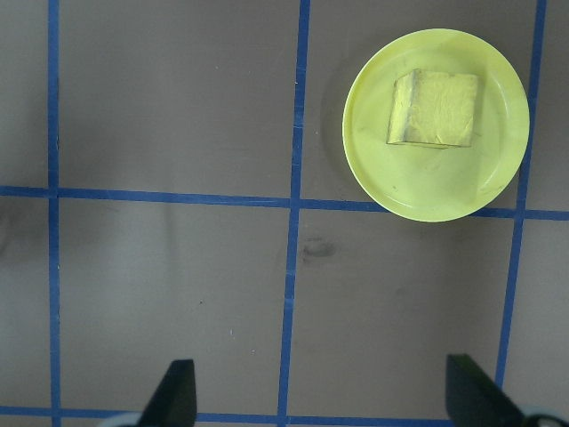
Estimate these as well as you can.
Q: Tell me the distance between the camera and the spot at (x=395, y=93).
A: 40.9 centimetres
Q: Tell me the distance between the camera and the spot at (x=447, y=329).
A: 44.6 centimetres
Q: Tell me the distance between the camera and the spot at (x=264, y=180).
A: 41.9 centimetres
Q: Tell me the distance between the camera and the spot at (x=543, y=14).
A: 40.9 centimetres
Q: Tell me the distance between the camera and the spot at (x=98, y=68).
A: 40.0 centimetres
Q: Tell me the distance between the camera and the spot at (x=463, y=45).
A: 39.8 centimetres
